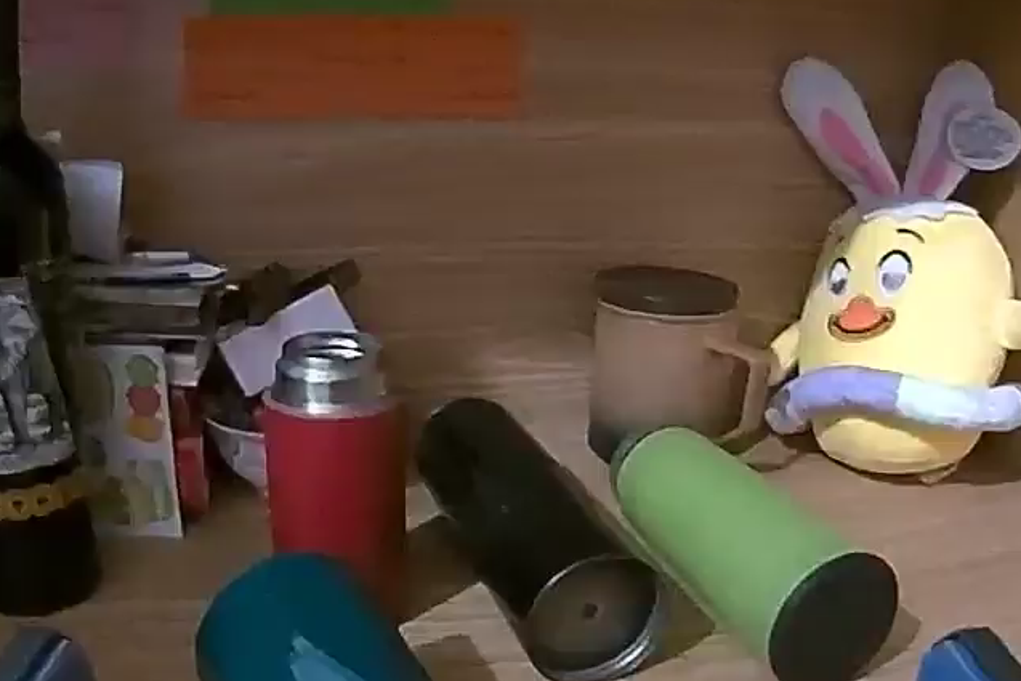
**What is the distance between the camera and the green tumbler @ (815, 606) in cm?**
37.1

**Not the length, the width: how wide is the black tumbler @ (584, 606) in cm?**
5.8

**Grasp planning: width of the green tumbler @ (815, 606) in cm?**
6.1

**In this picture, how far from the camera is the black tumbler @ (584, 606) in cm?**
39.3

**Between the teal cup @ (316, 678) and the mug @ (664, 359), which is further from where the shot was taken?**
mug

